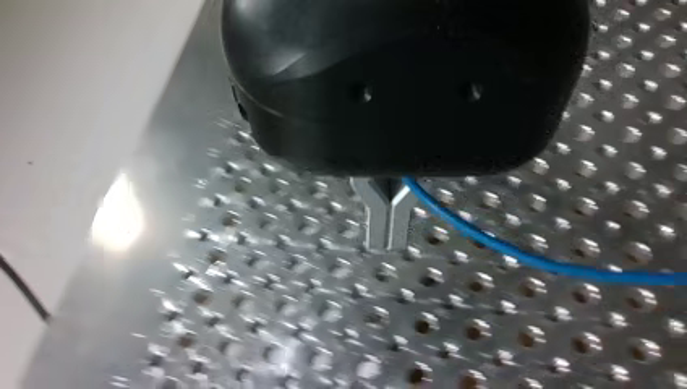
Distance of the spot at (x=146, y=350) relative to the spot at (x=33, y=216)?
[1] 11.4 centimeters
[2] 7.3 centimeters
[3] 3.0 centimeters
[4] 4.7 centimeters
[1] 11.4 centimeters

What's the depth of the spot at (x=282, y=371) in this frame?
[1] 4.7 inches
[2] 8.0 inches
[2] 8.0 inches

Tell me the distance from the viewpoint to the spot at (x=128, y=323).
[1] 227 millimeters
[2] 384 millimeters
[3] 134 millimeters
[1] 227 millimeters

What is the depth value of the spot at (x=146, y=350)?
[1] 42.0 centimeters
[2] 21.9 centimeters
[2] 21.9 centimeters

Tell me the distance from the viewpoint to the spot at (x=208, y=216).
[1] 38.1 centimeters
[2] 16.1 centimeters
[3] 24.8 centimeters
[3] 24.8 centimeters

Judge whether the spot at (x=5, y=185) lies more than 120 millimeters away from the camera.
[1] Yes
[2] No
[1] Yes

